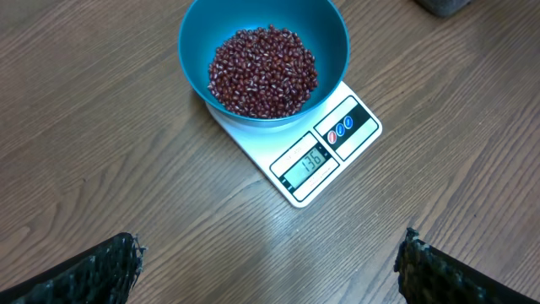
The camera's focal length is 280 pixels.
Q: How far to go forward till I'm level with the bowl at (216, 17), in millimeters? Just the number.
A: 268
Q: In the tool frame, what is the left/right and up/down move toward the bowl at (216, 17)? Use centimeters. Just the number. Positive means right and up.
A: [-6.1, 7.4]
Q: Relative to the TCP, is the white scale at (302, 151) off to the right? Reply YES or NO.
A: YES.
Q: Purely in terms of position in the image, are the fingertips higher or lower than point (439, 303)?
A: Higher.
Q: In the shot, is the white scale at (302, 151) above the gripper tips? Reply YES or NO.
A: YES.
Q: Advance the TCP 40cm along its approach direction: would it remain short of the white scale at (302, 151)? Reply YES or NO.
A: NO.
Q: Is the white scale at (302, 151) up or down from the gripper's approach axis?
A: down
